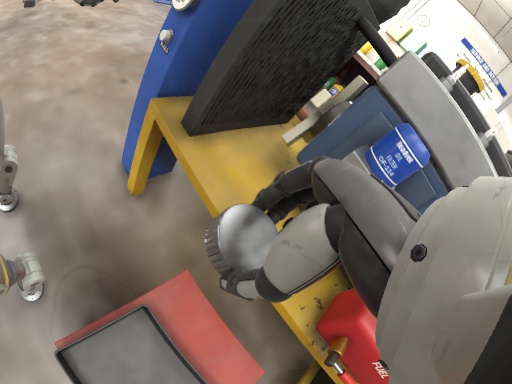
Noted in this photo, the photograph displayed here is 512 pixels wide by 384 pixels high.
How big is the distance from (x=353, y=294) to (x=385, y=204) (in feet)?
1.496

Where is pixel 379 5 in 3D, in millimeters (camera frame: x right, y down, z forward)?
(402, -607, 487)

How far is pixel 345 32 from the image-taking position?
44.4 centimetres

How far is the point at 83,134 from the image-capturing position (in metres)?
0.760

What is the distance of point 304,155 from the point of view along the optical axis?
49.2 centimetres

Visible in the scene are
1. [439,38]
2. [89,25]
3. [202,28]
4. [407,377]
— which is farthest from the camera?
[439,38]

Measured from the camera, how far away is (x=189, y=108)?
0.476 metres

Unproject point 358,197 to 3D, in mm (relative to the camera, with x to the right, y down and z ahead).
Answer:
(34, 2, 71)

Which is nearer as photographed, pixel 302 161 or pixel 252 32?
pixel 252 32

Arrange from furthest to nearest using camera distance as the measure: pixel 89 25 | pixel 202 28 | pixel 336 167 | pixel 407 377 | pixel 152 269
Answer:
pixel 89 25 → pixel 152 269 → pixel 202 28 → pixel 336 167 → pixel 407 377

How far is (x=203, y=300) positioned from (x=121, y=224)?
18.59 inches

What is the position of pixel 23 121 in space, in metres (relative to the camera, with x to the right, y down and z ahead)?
(-1.009, -0.306, 0.583)

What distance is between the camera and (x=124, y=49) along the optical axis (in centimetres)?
117.7

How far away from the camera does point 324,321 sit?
403 mm

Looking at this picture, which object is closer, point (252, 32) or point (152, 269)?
point (252, 32)

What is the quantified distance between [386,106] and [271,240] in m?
0.355

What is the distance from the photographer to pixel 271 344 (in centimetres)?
77.3

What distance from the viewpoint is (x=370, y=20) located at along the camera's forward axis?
0.434m

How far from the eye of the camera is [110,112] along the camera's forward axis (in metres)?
0.895

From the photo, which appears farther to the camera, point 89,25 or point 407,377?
point 89,25

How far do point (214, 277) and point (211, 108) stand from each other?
0.617m

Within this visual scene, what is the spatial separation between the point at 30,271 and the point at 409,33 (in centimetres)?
331.1

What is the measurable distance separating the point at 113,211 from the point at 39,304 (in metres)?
0.429
